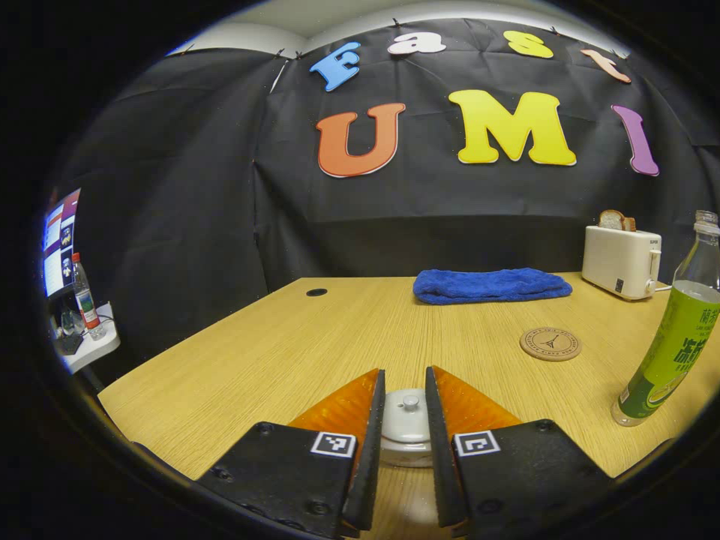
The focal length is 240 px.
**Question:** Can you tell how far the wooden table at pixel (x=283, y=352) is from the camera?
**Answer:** 12.6 inches

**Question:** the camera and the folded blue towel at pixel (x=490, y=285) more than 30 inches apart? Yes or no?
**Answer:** No

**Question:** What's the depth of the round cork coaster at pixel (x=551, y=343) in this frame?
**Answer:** 8.6 inches

